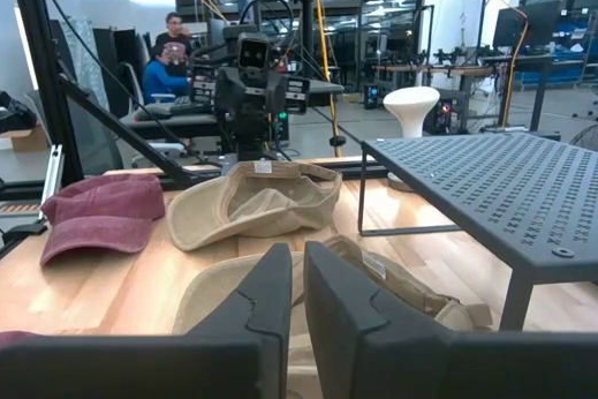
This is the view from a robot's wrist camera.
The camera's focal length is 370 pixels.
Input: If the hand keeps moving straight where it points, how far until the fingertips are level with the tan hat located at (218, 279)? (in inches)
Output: 8.9 in
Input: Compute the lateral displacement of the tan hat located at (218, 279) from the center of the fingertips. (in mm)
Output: 57 mm to the left
